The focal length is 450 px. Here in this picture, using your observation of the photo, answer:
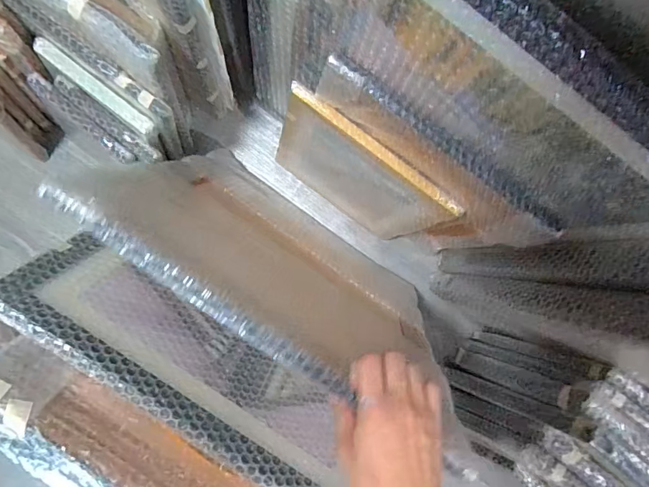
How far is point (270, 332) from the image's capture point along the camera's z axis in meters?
0.402

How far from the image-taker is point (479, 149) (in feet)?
1.575

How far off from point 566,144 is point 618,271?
0.153 m

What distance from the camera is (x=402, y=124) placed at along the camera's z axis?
1.639 ft

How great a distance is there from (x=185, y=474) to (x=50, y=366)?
16.3 cm

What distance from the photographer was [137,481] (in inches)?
15.17

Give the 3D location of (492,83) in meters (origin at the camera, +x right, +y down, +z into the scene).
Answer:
(0.138, -0.132, 0.369)

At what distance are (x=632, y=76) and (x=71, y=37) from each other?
0.624 metres

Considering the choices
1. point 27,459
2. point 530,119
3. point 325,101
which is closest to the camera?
point 530,119

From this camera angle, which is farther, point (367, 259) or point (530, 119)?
point (367, 259)

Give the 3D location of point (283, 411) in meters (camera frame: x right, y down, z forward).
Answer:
(-0.047, 0.192, 0.514)

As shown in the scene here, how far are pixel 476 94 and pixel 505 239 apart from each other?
0.230 m

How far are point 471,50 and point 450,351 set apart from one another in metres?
0.691

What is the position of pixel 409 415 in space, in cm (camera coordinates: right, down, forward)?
(6.9, 13.9, 36.4)

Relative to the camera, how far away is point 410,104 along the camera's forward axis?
48.4 cm

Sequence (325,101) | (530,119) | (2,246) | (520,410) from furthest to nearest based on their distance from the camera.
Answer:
(2,246) → (520,410) → (325,101) → (530,119)

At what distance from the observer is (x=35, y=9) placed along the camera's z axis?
57.2cm

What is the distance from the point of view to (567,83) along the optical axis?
31.3 cm

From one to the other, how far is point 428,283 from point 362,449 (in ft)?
1.948

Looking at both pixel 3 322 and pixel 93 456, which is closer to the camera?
pixel 93 456

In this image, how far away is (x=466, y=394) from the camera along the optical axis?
786 millimetres

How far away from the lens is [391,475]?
34.2 cm
